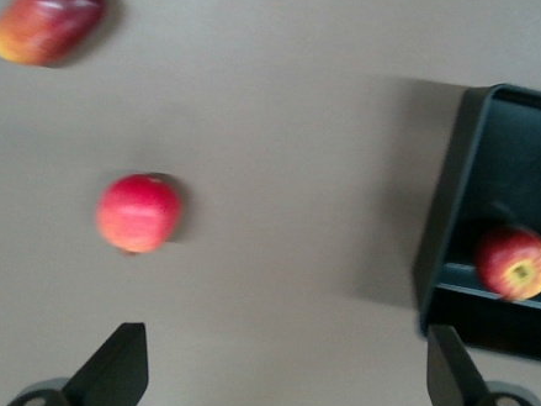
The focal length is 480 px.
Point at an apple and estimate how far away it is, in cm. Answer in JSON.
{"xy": [514, 259], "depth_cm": 45.9}
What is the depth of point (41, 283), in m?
0.560
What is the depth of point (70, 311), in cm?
56.8
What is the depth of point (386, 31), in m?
0.476
